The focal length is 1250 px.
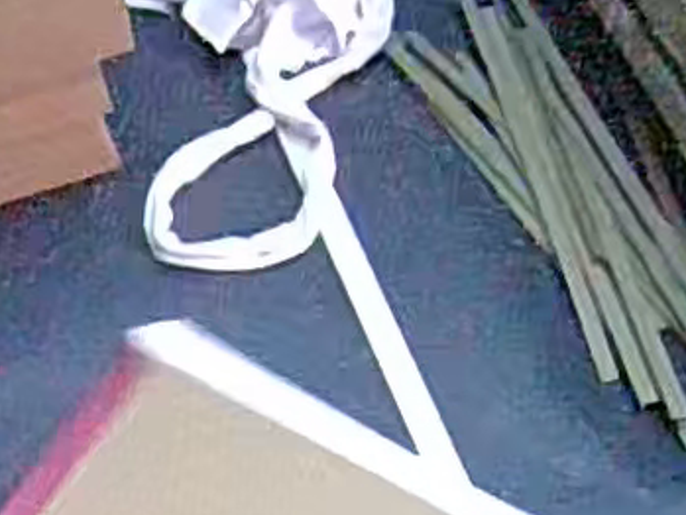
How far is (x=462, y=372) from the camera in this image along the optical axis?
0.591 meters

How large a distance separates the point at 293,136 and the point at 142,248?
0.342 feet

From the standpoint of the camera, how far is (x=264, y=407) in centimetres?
55.6

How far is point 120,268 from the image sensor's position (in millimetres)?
584

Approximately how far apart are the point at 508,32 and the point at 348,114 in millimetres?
105

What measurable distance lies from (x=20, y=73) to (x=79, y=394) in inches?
6.34

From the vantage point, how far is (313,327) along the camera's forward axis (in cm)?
58.6

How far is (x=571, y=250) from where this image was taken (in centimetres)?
62.3

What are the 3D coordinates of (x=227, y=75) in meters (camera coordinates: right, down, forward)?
(-0.062, -0.095, 0.659)

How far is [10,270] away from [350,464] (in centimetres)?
18.6

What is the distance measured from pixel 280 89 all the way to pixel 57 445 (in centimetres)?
22.6

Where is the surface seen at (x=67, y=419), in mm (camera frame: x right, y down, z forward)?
(-122, 72, 544)

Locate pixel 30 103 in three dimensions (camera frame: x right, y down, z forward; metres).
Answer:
(-0.152, -0.075, 0.602)

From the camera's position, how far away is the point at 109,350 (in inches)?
22.11

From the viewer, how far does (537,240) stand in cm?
62.7

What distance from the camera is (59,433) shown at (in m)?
0.541

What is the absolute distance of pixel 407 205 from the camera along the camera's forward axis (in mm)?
637

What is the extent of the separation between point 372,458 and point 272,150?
177 mm
